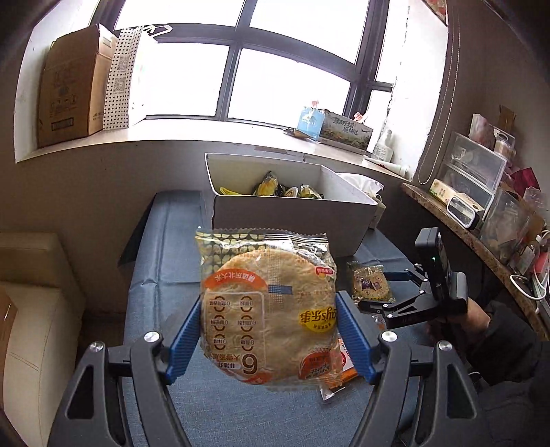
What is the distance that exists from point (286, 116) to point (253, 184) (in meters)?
0.775

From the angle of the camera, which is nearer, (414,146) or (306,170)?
(306,170)

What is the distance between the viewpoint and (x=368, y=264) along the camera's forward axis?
15.80 inches

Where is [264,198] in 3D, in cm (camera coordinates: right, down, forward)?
(-0.9, -5.0, 26.3)

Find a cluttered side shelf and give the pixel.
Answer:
(481, 193)

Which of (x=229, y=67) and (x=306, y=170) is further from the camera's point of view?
(x=229, y=67)

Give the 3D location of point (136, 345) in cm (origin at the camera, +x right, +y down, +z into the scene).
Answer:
(-5.2, 4.1, 6.2)

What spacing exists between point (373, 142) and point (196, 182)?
37.77 inches

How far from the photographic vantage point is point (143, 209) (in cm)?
48.8

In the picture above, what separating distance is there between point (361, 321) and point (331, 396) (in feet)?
0.559

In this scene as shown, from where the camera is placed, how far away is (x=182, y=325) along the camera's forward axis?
8.0cm

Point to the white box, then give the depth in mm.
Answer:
(289, 213), 291 mm

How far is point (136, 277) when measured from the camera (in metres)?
0.258

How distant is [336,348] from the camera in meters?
0.102

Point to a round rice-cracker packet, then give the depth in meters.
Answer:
(268, 309), 0.100 meters

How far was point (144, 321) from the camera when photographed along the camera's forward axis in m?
0.206

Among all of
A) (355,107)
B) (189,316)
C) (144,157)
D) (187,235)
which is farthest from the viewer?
(355,107)

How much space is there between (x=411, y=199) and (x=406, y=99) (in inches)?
19.08

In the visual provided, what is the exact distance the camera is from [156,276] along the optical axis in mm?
266

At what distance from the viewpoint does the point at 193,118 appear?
2.748 feet
